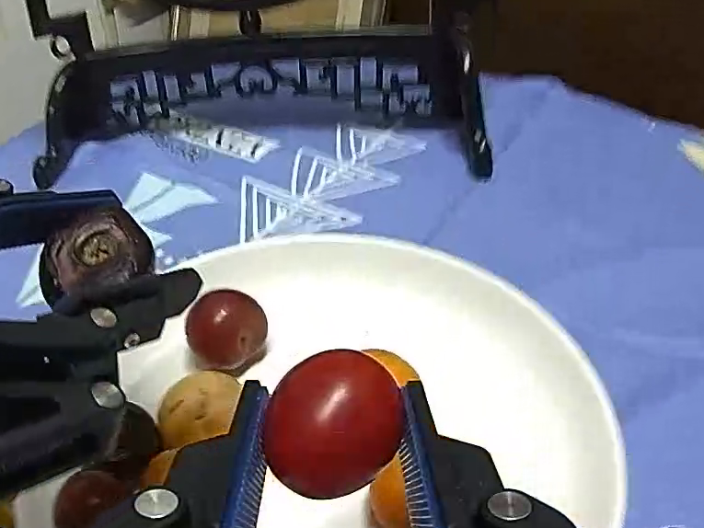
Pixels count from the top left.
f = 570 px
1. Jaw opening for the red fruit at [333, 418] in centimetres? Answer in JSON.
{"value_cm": 3.1}
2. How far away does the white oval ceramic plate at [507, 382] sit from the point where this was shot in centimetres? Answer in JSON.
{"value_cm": 25.9}
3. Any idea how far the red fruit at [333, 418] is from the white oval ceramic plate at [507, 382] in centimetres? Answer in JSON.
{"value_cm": 17.6}
